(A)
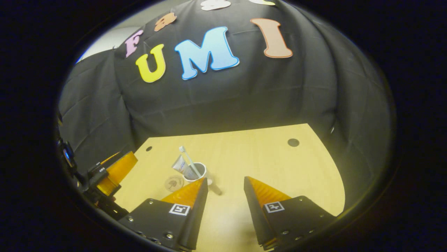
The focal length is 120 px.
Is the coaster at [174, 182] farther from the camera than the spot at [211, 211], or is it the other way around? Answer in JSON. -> {"estimate": "coaster at [174, 182]"}
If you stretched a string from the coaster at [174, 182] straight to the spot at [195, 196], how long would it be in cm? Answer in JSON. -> {"estimate_cm": 33.3}
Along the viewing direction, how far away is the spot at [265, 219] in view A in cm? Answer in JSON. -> {"estimate_cm": 5.4}
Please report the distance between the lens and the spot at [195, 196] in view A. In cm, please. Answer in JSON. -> {"estimate_cm": 9.3}
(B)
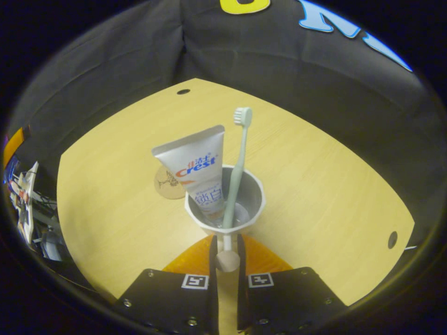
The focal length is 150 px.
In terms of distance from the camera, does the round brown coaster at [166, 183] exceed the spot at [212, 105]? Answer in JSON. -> {"estimate": false}
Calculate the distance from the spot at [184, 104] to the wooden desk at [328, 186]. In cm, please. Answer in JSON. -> {"estimate_cm": 46.5}
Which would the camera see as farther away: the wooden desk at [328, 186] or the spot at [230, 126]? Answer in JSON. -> {"estimate": "spot at [230, 126]"}
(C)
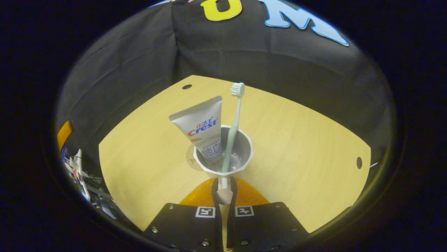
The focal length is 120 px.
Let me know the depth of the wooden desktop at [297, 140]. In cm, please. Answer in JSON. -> {"estimate_cm": 26.4}
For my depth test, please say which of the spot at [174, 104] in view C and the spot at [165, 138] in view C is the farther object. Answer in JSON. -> {"estimate": "spot at [174, 104] in view C"}
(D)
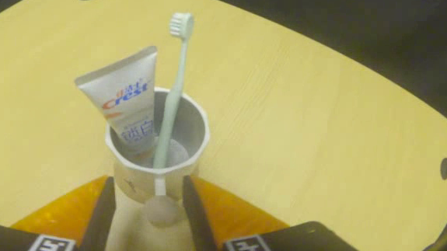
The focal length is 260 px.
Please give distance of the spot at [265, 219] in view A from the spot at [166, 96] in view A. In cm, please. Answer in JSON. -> {"estimate_cm": 82.8}
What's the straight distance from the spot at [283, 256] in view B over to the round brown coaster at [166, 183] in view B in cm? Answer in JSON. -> {"estimate_cm": 23.8}
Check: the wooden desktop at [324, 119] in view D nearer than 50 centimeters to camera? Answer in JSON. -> {"estimate": true}
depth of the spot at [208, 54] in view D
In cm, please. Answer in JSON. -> {"estimate_cm": 40.1}
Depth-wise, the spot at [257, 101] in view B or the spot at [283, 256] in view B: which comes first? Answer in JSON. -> {"estimate": "spot at [283, 256] in view B"}
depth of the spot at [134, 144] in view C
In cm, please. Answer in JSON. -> {"estimate_cm": 31.0}
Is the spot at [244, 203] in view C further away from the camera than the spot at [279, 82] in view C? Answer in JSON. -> {"estimate": false}
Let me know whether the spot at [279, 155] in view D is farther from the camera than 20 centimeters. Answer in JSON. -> {"estimate": true}
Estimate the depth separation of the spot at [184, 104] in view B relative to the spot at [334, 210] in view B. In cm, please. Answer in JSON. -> {"estimate_cm": 23.2}
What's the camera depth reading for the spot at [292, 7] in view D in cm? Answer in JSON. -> {"estimate_cm": 47.4}
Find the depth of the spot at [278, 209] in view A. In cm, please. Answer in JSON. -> {"estimate_cm": 6.0}
